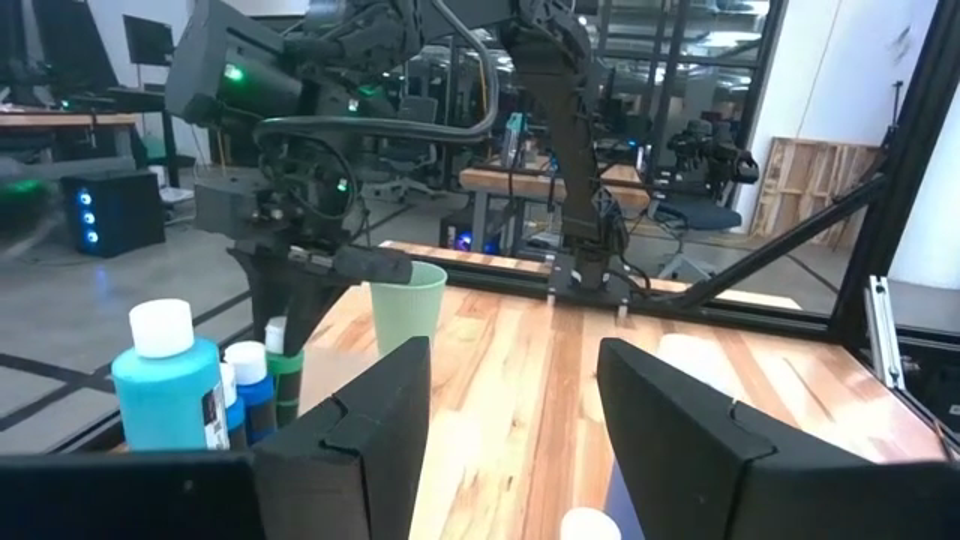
right shift needed to reach the blue bottle at column 245, row 354? Reply YES or NO.
=> NO
Which way should I jog the tool to line it up with the light-blue bottle at column 168, row 384, left or right?
=> Should be left.
Need the left-right offset of the green bottle at column 285, row 366 wrt the fingertips. [cm]
=> Something like 16.5 cm to the left.
please estimate depth for the blue bottle at column 245, row 354
[cm]
=> Roughly 34.1 cm.
In the wrist-mounted camera's frame, is an up or a down shift needed to point at the light-blue bottle at column 168, row 384?
=> It's down.
